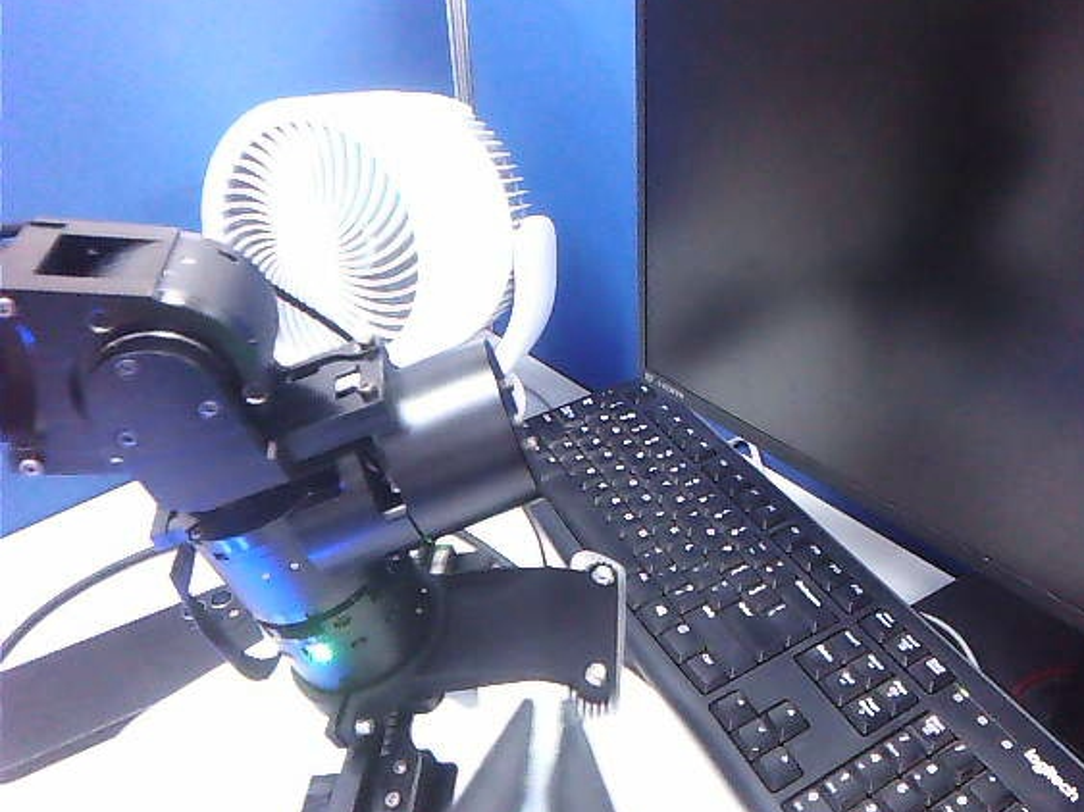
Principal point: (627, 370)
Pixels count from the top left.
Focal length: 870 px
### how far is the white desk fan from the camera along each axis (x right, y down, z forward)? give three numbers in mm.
(-166, -111, 577)

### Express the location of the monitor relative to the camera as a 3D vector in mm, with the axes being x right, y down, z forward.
(120, -91, 338)

